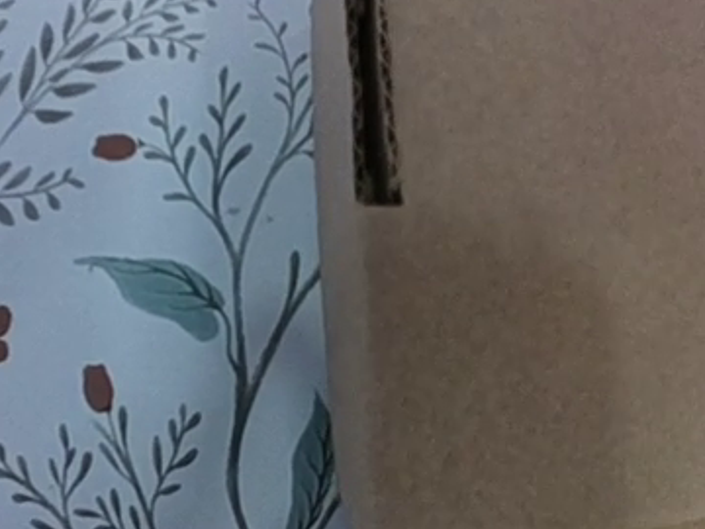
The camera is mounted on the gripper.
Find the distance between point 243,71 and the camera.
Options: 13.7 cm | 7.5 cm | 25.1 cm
13.7 cm
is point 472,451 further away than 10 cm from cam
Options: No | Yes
No
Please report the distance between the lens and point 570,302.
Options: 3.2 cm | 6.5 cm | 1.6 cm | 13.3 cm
6.5 cm
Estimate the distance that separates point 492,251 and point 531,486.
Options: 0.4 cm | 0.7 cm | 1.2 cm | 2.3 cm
2.3 cm
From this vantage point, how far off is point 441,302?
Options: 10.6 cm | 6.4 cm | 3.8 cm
6.4 cm
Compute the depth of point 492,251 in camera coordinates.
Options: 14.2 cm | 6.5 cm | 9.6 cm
6.5 cm
